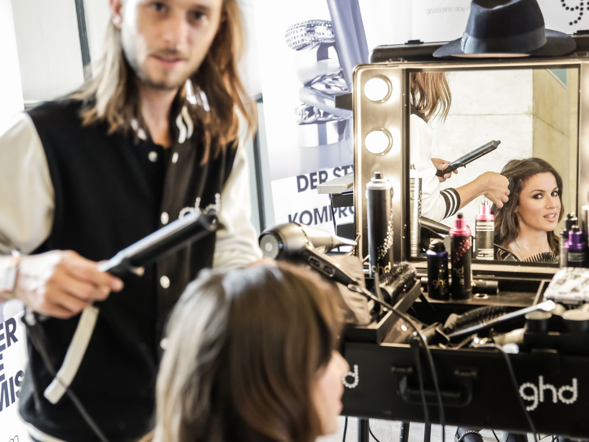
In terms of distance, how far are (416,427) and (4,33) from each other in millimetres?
1932

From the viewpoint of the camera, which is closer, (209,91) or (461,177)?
(209,91)

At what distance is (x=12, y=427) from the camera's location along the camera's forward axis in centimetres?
199

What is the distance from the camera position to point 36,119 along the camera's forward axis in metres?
0.90

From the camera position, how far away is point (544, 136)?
144 cm

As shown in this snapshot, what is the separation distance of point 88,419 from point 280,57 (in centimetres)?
237

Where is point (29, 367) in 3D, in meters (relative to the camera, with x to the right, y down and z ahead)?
(-0.36, 0.20, 0.96)

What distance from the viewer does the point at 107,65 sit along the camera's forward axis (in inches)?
38.1

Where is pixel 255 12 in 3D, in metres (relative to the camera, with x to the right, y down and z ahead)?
(-0.17, -0.89, 3.02)

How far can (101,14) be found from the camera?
105 inches

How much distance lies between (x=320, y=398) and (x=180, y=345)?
0.17 meters

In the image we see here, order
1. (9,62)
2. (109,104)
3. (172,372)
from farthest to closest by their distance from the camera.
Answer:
1. (9,62)
2. (109,104)
3. (172,372)

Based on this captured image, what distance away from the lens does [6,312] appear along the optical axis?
1.95 metres

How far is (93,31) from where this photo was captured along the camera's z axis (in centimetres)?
265

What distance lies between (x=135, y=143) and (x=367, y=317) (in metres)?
0.48

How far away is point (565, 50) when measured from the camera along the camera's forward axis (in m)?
1.41

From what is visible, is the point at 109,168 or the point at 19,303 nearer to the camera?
the point at 109,168

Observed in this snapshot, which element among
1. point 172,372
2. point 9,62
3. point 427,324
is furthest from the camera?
point 9,62

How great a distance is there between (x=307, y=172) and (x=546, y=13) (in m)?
1.17

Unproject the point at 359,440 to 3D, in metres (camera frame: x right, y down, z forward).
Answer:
(0.14, 0.49, 1.57)

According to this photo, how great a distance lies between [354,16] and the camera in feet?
10.3

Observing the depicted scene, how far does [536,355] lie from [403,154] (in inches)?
23.4

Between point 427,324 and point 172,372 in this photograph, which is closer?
point 172,372
